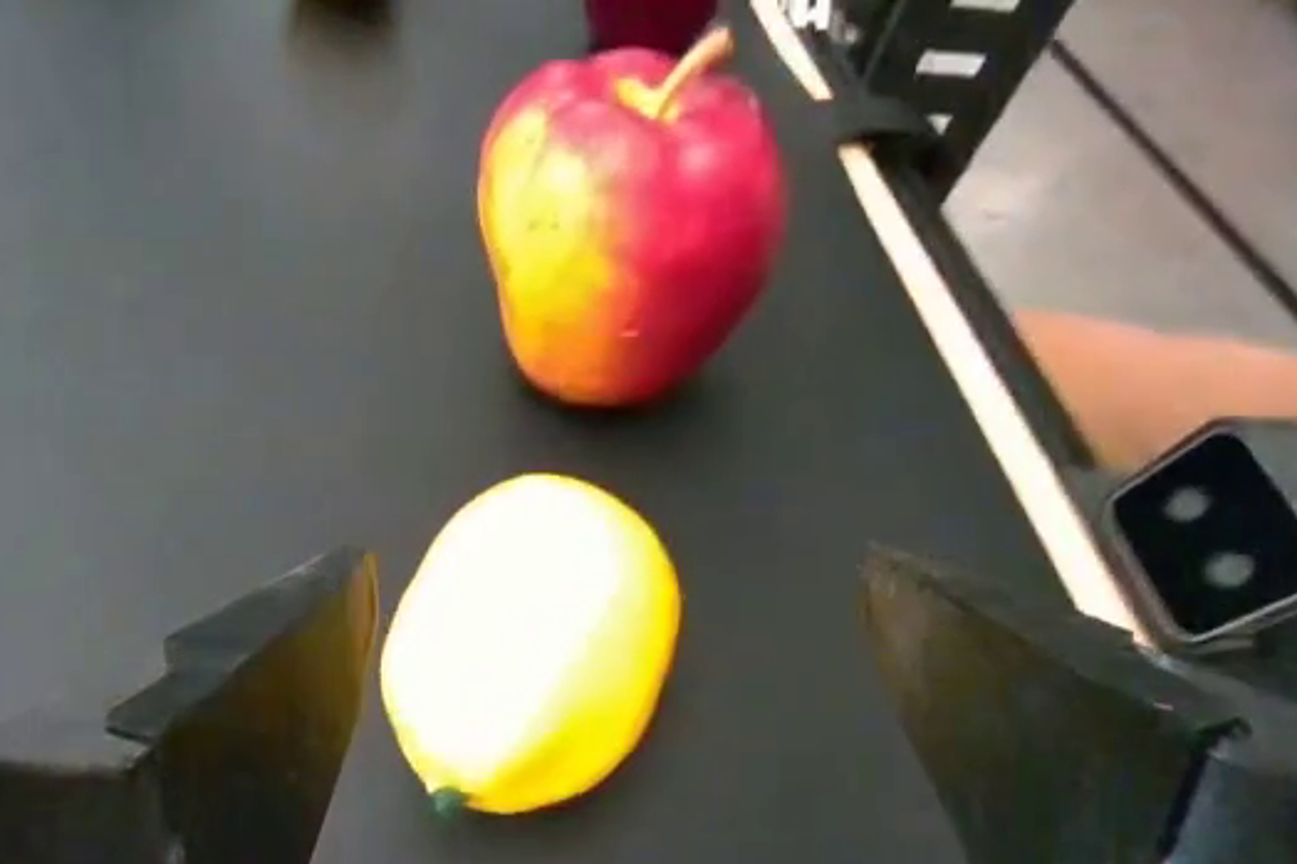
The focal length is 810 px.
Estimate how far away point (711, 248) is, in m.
0.176
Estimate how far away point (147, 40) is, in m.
0.311
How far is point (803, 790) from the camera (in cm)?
17.5
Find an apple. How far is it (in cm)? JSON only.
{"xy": [629, 157], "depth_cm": 16.9}
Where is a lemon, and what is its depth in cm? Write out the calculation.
Location: (530, 639)
Opposite edges: (450, 808), (608, 494)
Size in the image = sqrt((608 - 450)**2 + (808 - 494)**2) = 352 px
Physical size ~ 6.4 cm
Depth = focal length * physical size / size in the image = 810 * 6.4 / 352 = 14.7 cm
